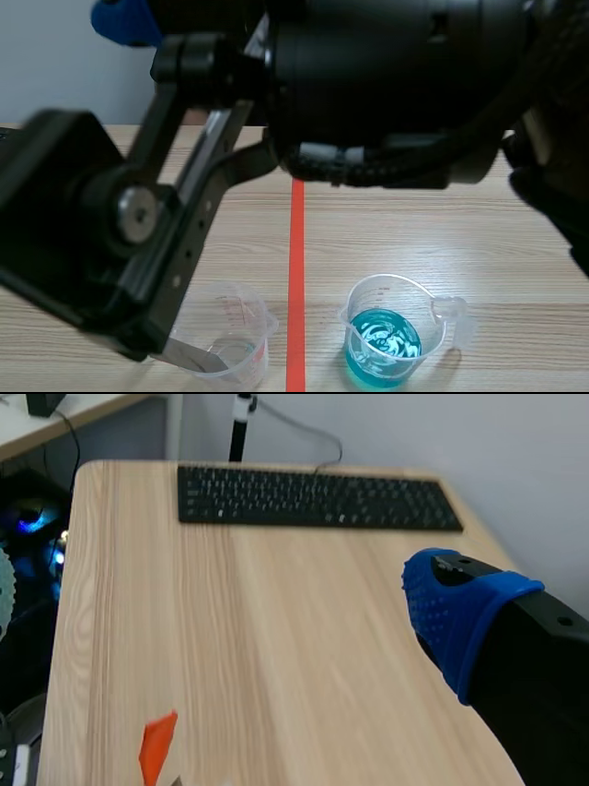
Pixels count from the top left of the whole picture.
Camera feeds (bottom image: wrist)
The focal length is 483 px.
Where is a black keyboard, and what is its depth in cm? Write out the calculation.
Position in the image: (318, 495)
Edges: (178, 494), (451, 504)
Size in pixels = sqrt((451 - 178)**2 + (504 - 494)**2) = 273 px
Real size ~ 40.5 cm
Depth = focal length * real size / size in pixels = 483 * 40.5 / 273 = 71.7 cm
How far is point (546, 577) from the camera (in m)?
0.796
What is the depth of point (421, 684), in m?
0.495
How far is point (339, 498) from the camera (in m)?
0.694
